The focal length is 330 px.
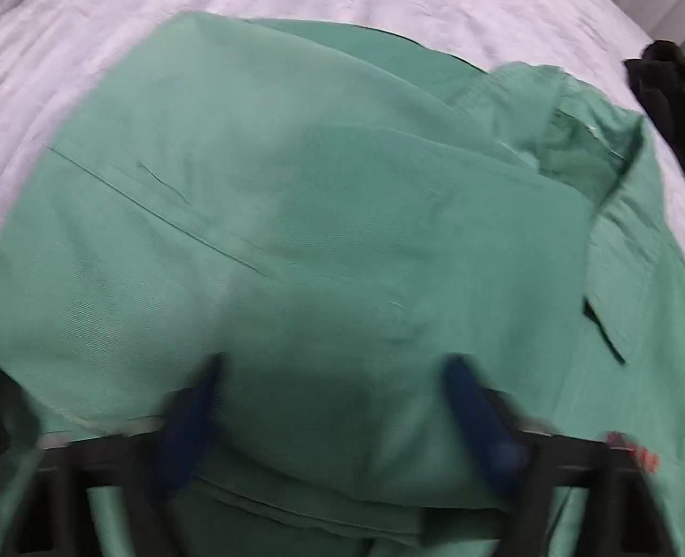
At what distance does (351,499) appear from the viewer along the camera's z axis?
0.090 m

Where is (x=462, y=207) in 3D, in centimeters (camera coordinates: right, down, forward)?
(4.4, -2.5, 11.2)

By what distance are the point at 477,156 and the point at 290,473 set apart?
134 millimetres

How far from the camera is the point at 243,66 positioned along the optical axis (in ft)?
0.389

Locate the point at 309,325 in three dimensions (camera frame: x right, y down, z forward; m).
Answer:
(-0.010, 0.014, 0.097)

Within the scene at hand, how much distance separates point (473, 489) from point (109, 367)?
0.400 ft

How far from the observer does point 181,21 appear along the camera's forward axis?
12.2 cm

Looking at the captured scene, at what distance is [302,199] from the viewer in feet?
0.350

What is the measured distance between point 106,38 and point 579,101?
306mm

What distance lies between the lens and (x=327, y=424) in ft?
0.302

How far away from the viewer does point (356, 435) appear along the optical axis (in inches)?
3.63

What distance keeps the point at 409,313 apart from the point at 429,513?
7.4 centimetres

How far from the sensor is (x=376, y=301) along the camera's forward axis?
0.100m

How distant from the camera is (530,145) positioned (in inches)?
5.23

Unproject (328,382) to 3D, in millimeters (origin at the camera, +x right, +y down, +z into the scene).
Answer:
(-4, 31, 94)

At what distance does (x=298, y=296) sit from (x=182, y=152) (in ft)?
0.230

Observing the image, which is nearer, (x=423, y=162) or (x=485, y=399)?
(x=485, y=399)

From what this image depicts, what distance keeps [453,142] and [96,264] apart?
0.144m

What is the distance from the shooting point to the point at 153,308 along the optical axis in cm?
8.9
